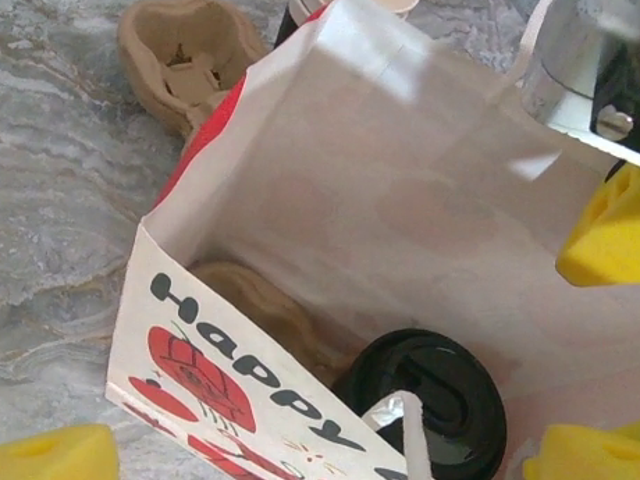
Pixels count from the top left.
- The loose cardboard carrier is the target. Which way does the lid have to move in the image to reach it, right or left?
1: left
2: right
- 1
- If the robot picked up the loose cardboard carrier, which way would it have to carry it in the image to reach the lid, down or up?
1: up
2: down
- 2
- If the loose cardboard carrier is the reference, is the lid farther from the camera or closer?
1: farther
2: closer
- 2
